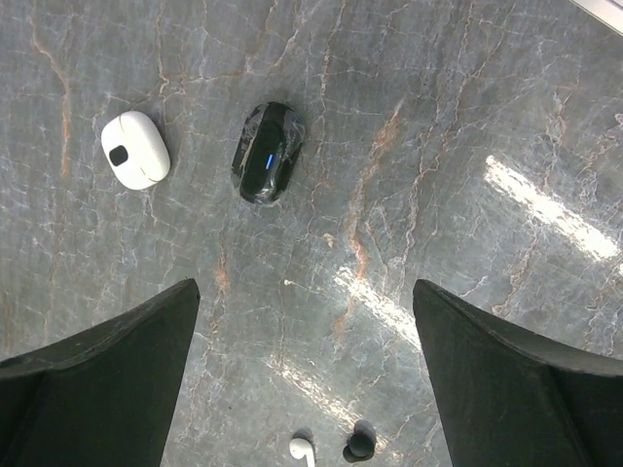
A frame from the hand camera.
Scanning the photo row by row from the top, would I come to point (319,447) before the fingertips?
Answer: no
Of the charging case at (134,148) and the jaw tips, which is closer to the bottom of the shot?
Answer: the jaw tips
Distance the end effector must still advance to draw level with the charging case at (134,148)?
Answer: 0.140 m
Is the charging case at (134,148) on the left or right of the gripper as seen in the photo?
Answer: left
